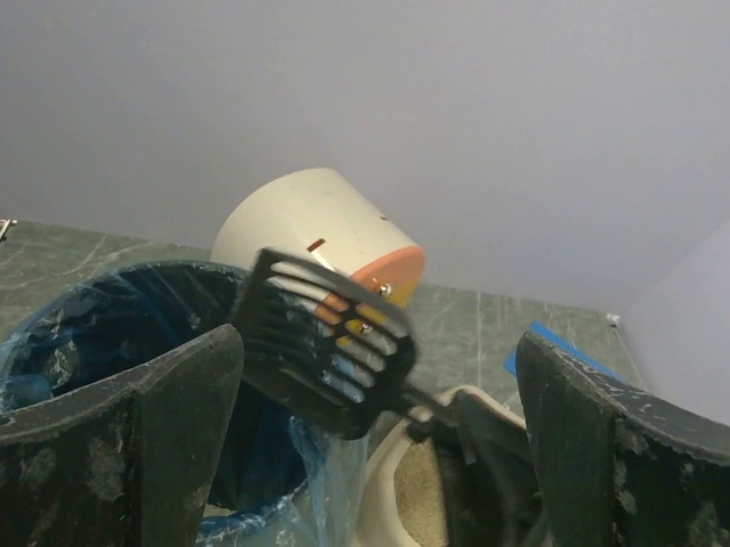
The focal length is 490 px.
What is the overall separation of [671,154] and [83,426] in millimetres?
897

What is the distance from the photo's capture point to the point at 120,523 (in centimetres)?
8.6

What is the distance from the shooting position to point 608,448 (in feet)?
0.265

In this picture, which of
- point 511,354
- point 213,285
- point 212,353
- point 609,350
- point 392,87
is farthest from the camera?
point 609,350

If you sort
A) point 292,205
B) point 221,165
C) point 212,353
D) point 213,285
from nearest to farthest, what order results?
point 212,353
point 213,285
point 292,205
point 221,165

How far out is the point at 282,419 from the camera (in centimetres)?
46.9

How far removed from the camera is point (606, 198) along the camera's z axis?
82.2cm

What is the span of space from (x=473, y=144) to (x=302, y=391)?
1.692 feet

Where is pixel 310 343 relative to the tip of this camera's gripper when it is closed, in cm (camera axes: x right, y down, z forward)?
(-3.9, 2.8, 17.7)

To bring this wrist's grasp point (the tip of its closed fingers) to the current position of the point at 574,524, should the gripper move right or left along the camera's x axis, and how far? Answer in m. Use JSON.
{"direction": "right", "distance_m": 0.038}

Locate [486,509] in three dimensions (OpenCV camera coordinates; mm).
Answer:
(65, 127, 259)

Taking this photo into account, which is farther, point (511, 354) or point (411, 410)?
point (511, 354)

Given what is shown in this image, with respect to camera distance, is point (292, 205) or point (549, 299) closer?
point (292, 205)

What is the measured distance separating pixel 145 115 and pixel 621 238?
81.8 centimetres

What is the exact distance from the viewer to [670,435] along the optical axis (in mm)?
68

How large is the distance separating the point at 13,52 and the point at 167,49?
0.169 m

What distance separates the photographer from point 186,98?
637mm

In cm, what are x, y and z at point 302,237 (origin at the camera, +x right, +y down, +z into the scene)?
(-6.9, -4.1, 56.3)

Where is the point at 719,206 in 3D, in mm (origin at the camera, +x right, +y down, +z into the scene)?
(650, -123, 855)

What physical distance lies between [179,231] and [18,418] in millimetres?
762

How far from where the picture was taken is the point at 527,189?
794 millimetres

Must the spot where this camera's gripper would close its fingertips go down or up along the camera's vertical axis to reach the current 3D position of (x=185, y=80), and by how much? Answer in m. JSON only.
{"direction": "up", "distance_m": 0.256}

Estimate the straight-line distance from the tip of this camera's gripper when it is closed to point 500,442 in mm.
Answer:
172

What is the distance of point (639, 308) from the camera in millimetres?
1047

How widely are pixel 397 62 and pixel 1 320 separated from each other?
593 mm

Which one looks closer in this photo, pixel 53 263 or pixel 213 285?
pixel 213 285

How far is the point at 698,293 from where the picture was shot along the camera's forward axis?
0.915m
